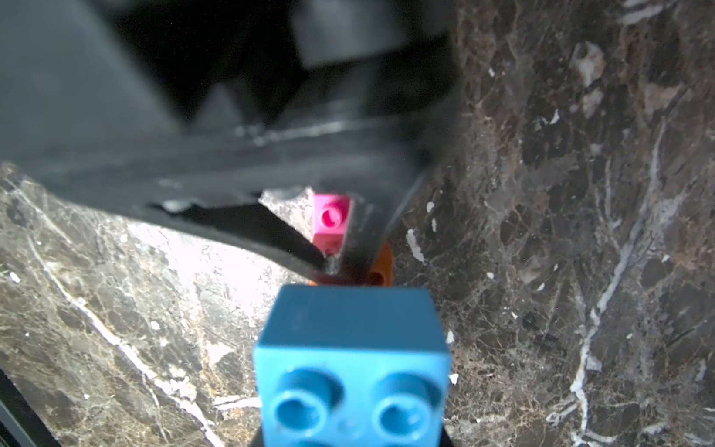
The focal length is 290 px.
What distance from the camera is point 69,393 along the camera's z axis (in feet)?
0.556

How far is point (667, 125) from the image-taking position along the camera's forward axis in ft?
0.458

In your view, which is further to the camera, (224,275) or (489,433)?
(489,433)

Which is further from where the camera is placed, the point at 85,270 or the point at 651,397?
the point at 651,397

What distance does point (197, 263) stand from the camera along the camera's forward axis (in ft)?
0.484

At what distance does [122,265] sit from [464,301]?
18.2 cm

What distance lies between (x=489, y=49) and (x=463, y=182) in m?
0.053

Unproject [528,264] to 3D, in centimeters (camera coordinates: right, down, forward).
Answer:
(9.0, 2.0, 15.8)

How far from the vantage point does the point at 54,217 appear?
0.446ft

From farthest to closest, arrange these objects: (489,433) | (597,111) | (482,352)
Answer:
(489,433), (482,352), (597,111)

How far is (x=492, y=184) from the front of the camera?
0.144 metres

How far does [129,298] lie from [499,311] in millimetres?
202

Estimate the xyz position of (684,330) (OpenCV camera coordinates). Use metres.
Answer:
(0.189, 0.058, 0.177)

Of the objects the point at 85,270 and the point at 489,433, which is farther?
the point at 489,433

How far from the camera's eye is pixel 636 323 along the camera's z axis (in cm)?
17.5

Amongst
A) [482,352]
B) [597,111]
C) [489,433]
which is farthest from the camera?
[489,433]

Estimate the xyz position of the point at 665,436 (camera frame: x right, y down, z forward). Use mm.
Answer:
(209, 134, 206)

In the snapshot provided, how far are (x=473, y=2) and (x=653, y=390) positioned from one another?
239 millimetres

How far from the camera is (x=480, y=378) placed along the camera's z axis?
18.1 centimetres

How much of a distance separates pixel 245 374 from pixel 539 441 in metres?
0.199

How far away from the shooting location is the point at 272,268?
0.495 ft

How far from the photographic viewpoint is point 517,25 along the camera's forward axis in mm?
123

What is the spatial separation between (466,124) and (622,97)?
0.225 ft
